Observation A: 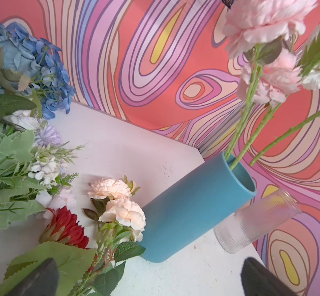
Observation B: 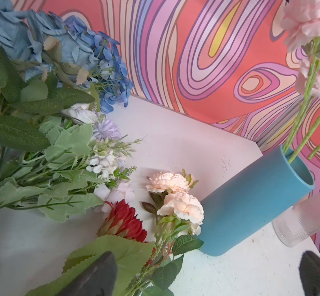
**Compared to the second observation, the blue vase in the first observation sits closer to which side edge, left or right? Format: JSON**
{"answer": "left"}

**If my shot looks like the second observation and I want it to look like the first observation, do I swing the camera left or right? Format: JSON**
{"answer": "right"}

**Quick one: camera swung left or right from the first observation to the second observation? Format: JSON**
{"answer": "left"}

